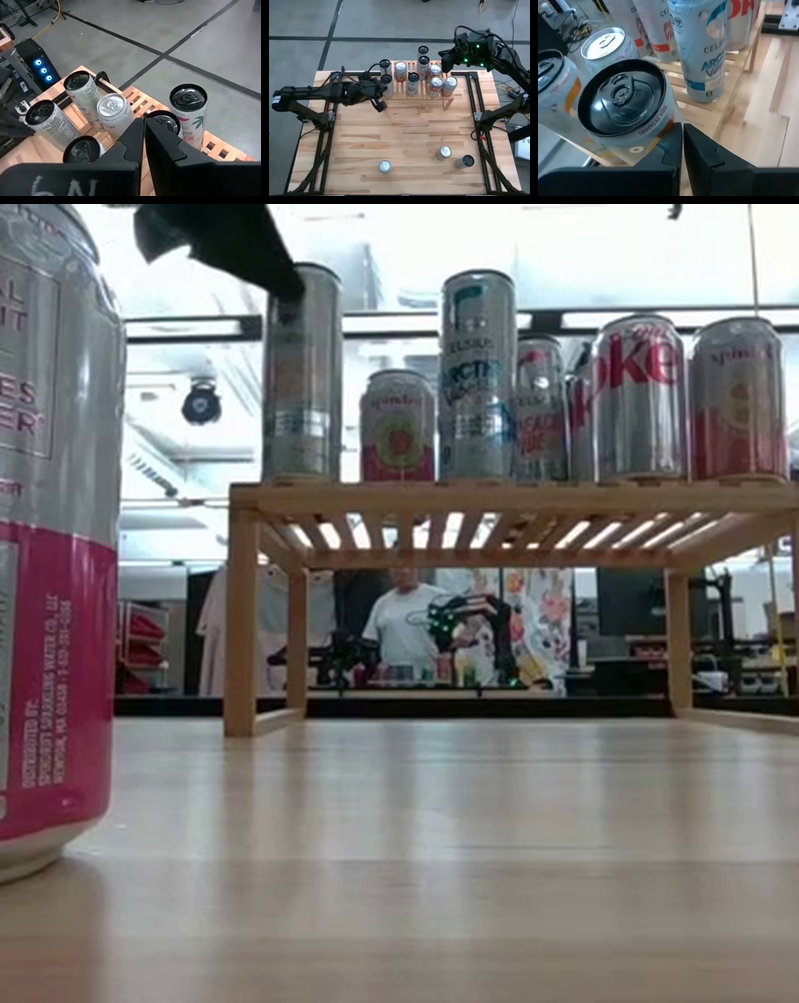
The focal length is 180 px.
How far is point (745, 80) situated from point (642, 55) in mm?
287

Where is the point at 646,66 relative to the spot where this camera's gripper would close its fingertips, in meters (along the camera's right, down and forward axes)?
(-0.023, -0.041, 0.008)

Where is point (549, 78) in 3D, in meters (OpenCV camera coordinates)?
(-0.089, -0.014, 0.130)

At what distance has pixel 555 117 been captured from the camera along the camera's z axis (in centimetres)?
13.6

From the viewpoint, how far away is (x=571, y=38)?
265.4 cm

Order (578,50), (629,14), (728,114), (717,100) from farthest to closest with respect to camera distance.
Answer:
1. (578,50)
2. (728,114)
3. (629,14)
4. (717,100)

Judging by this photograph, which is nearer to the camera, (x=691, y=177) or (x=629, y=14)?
(x=691, y=177)

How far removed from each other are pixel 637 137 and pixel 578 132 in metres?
0.09

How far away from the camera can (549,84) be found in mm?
125

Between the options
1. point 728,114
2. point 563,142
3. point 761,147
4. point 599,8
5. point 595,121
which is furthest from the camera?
point 599,8

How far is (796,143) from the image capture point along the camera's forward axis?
35.6 cm

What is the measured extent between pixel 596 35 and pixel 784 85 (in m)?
0.44

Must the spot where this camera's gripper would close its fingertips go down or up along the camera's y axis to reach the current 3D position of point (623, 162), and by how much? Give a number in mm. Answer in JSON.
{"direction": "down", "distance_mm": 65}

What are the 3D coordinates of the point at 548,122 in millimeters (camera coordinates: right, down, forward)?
(-97, 20, 139)

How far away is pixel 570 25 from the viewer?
2.91 m

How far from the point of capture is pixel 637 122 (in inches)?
3.86

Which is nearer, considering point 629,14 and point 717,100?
point 717,100

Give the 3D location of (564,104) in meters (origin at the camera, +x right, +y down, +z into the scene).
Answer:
(-0.081, 0.005, 0.136)

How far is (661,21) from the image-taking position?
26.3 cm

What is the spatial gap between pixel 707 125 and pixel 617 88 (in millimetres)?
164

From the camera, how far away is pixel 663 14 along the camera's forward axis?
256mm

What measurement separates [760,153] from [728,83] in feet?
0.61

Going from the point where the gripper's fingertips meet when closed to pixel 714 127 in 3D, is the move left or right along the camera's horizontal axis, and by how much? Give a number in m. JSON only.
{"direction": "right", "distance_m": 0.054}

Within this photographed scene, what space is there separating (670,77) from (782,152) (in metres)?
0.27

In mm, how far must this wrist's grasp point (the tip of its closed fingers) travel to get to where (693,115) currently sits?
152

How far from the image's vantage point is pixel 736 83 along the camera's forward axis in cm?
27.8

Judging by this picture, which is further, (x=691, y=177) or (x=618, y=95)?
(x=618, y=95)
